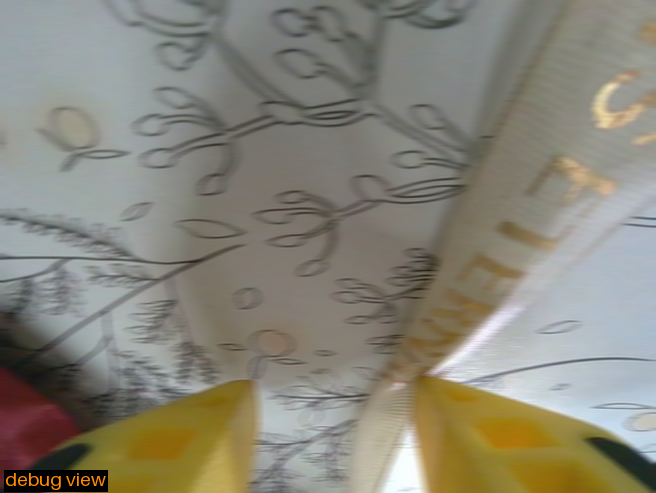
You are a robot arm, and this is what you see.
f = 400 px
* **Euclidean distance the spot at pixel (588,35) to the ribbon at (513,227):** 0.027 metres
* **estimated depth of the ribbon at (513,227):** 0.062 metres
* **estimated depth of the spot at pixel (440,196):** 0.064 metres
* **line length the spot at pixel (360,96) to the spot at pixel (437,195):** 0.020 metres
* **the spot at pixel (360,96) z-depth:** 0.056 metres
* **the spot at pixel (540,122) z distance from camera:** 0.054 metres
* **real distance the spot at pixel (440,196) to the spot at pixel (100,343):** 0.084 metres
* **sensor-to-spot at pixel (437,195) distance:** 0.064 metres
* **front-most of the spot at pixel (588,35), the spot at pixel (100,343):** the spot at pixel (588,35)
